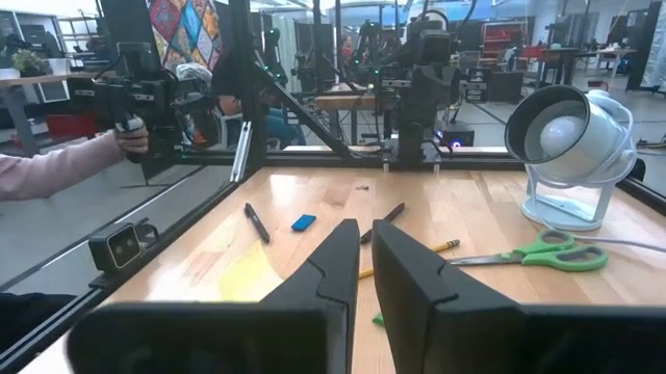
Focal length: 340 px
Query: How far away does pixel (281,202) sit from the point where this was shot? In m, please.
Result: about 0.610 metres
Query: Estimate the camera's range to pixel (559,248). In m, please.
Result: about 0.412 metres
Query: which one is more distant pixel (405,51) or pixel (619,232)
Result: pixel (405,51)
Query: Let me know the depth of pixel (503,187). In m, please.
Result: about 0.622 metres
